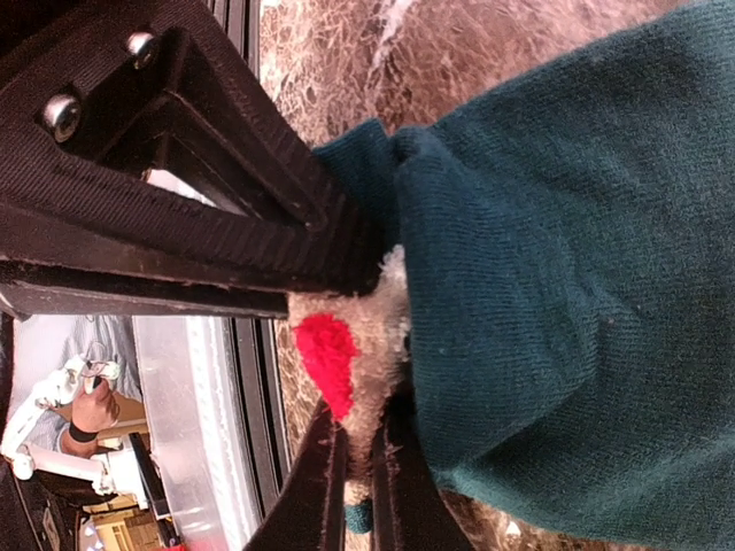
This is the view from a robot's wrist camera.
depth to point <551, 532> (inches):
2.4
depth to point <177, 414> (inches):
12.2
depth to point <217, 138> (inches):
2.8
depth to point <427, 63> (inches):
3.1
